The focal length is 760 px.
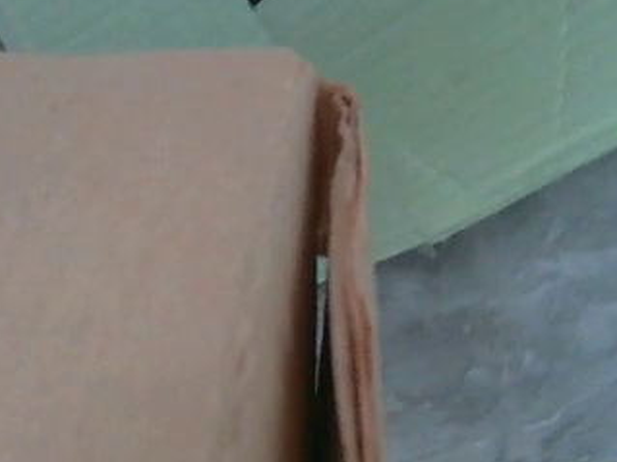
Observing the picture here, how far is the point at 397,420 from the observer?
17.0 centimetres

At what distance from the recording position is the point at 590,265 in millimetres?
146

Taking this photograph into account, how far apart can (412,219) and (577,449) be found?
61 mm

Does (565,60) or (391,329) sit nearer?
(565,60)

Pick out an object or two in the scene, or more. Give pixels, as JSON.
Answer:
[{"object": "doubled cardboard", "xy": [323, 408]}]

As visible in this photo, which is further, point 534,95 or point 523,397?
point 523,397

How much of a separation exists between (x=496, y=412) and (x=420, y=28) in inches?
3.27

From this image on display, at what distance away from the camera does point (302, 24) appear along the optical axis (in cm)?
13.2

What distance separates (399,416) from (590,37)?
0.299ft

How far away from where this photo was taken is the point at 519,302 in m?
0.153

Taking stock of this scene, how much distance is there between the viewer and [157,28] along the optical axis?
0.137 metres

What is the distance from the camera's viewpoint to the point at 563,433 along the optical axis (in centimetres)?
15.7

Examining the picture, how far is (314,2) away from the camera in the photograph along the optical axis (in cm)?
13.1

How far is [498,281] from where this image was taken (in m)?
0.153

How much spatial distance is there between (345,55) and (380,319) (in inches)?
2.39

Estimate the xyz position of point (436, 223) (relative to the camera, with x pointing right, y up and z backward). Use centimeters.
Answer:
(2.4, 0.1, -14.2)

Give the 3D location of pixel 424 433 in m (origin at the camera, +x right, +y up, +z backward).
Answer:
(0.026, -0.045, -0.169)
